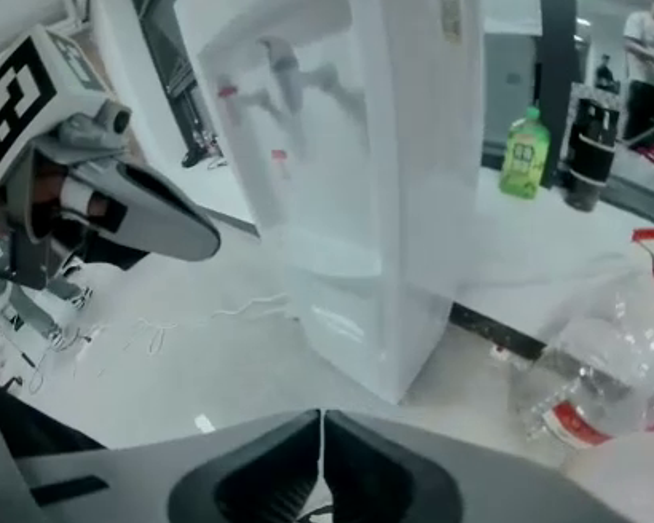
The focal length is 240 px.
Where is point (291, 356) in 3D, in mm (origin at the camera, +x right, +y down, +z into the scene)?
(-114, 298, 709)

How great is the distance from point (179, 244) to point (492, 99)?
959mm

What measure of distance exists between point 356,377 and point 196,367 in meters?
0.578

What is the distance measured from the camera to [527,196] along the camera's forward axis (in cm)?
47.7

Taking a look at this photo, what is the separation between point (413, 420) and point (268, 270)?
2.775 ft

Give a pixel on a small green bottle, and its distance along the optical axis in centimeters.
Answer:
(527, 152), 42.3 centimeters

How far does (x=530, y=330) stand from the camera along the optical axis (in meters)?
0.491

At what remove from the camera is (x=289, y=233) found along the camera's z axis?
0.384 m

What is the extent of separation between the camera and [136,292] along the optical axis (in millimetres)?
1241

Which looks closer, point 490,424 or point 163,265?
point 490,424

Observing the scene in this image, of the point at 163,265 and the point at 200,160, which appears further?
the point at 200,160

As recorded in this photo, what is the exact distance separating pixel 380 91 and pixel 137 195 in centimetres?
16.9

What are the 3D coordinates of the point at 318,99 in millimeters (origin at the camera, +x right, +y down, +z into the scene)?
(-7, -140, 190)

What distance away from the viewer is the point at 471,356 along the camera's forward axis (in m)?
0.585

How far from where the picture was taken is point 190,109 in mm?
1826

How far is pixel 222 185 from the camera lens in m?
1.328

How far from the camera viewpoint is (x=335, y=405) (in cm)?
56.0

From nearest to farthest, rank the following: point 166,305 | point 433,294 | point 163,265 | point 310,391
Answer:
point 433,294, point 310,391, point 166,305, point 163,265
